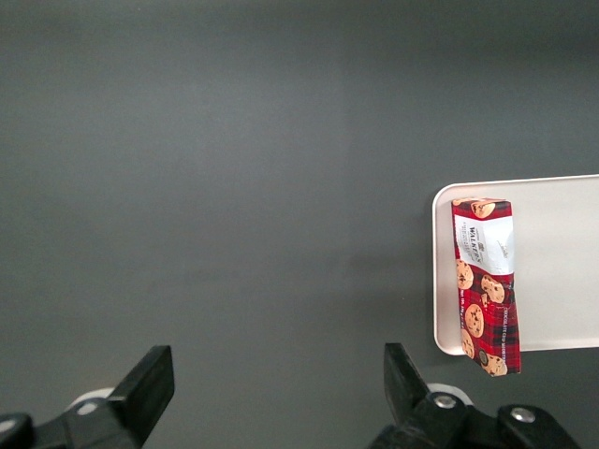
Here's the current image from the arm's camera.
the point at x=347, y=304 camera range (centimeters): 55.5
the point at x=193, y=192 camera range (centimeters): 53.3
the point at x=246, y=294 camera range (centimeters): 55.4
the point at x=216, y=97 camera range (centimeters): 51.2
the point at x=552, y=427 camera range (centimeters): 9.1
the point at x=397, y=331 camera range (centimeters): 56.0
